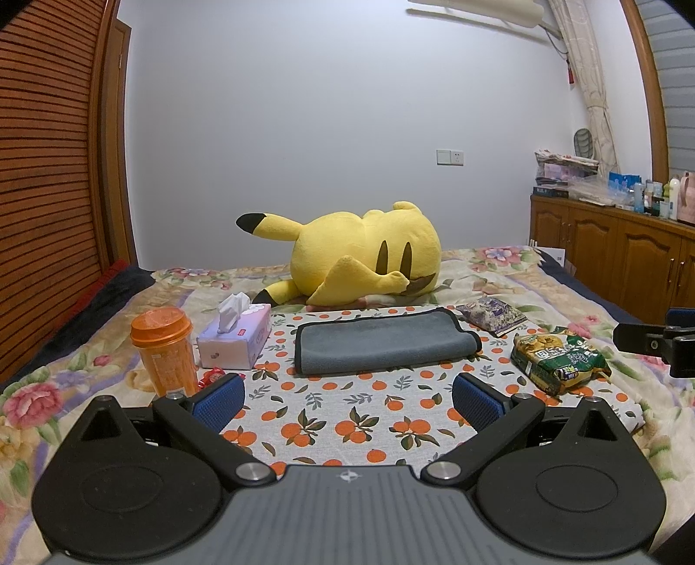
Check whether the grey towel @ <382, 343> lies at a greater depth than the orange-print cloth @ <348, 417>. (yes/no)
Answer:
Yes
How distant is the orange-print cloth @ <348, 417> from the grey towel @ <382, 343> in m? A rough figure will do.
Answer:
They're about 0.2m apart.
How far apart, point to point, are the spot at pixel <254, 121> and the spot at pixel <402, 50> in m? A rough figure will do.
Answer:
The distance is about 1.0m.
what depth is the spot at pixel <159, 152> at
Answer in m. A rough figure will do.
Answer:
It's roughly 1.6m from the lens.
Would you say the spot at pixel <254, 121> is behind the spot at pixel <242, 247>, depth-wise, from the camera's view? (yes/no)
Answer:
No
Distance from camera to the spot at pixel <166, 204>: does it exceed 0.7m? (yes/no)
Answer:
Yes
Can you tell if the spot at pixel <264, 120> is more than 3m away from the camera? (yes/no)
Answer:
No
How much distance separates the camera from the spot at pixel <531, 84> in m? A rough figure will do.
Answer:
I'd estimate 1.6m.
